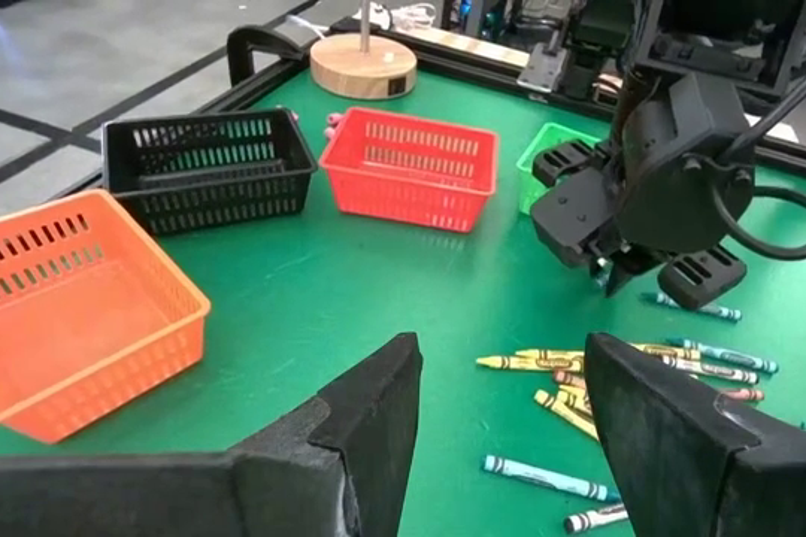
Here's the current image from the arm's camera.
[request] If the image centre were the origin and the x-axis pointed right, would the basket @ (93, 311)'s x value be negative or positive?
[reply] Negative.
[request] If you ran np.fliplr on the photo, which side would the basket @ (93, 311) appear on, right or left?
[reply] Right.
